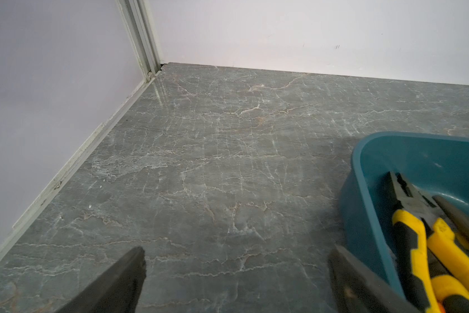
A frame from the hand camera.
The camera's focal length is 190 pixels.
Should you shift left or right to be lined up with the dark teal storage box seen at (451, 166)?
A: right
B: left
A
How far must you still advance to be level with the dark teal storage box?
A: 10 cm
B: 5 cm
A
